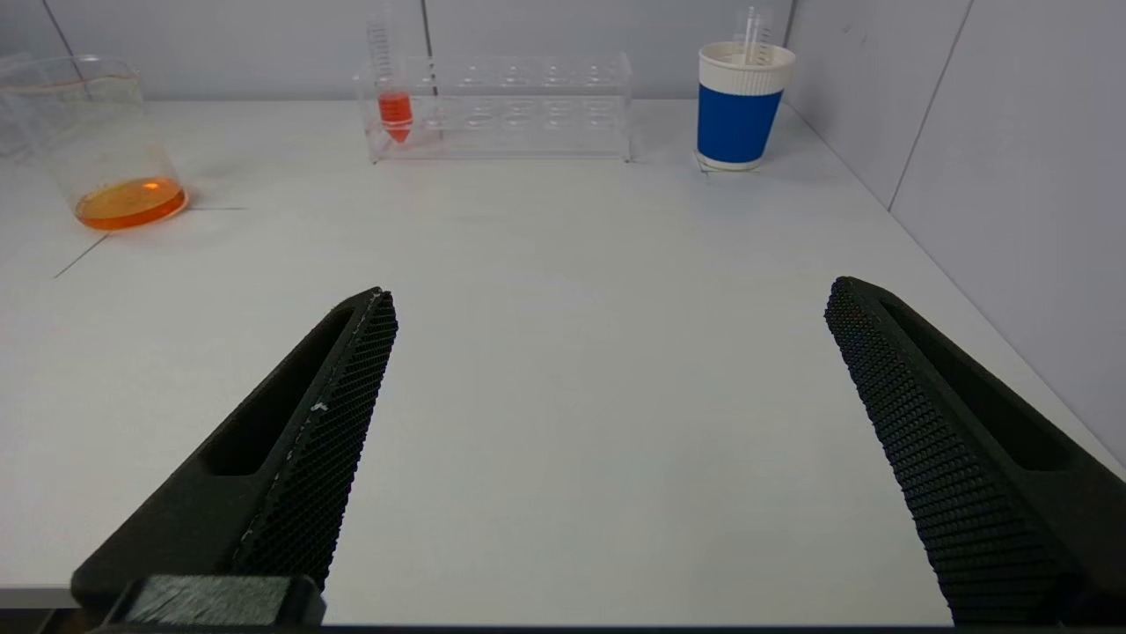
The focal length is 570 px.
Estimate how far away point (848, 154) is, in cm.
51.0
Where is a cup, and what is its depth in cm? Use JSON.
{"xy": [68, 95], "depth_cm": 36.8}
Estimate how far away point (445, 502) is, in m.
0.25
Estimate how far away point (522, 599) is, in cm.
21.3
